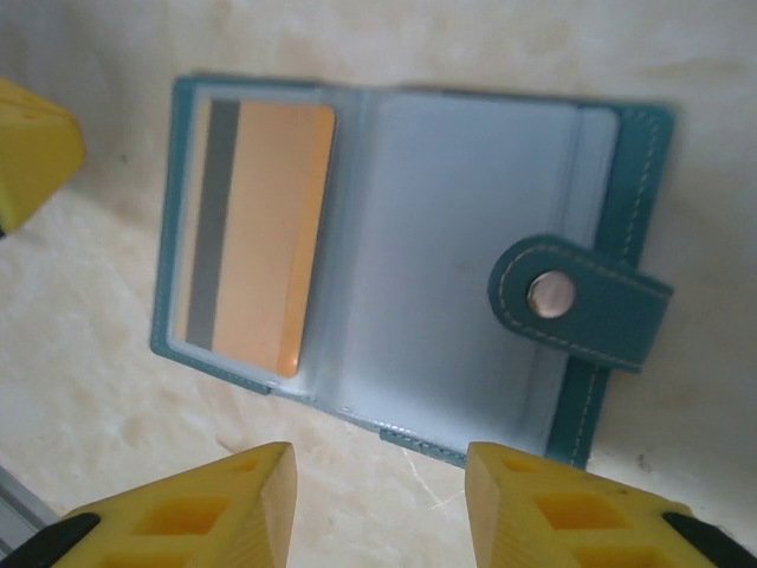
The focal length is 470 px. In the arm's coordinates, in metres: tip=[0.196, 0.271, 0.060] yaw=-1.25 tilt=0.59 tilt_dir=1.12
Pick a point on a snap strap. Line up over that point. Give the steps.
Snap strap: pixel (580, 302)
Spot straight below the gripper: (451, 401)
Offset right in the image ≈ 0.036 m
Offset up in the image ≈ 0.032 m
Image right, in the arm's axes = (cos(yaw), sin(yaw)) = (cos(-1.25), sin(-1.25)) = (0.315, -0.949)
Image up, in the arm's axes = (-sin(yaw), cos(yaw)) = (0.949, 0.315)
Move = offset right · image right + offset up · image up = 0.036 · (0.315, -0.949) + 0.032 · (0.949, 0.315) = (0.042, -0.024) m
Target = tip + move = (0.196, 0.271) + (0.042, -0.024) = (0.238, 0.247) m
Distance to move = √(0.042² + (-0.024)²) = 0.048 m
Lined up before the move (within 0.02 m)? 0.048 ≥ 0.02, so no
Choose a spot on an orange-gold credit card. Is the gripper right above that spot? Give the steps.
Orange-gold credit card: pixel (254, 237)
Spot straight below the gripper: (451, 401)
Offset right in the image ≈ -0.064 m
Offset up in the image ≈ 0.050 m
Image right, in the arm's axes = (cos(yaw), sin(yaw)) = (cos(-1.25), sin(-1.25)) = (0.315, -0.949)
Image up, in the arm's axes = (-sin(yaw), cos(yaw)) = (0.949, 0.315)
Move = offset right · image right + offset up · image up = -0.064 · (0.315, -0.949) + 0.050 · (0.949, 0.315) = (0.027, 0.076) m
Target = tip + move = (0.196, 0.271) + (0.027, 0.076) = (0.223, 0.347) m
Distance to move = √(0.027² + 0.076²) = 0.081 m
Lined up (within 0.02 m)? 0.081 ≥ 0.02, so no
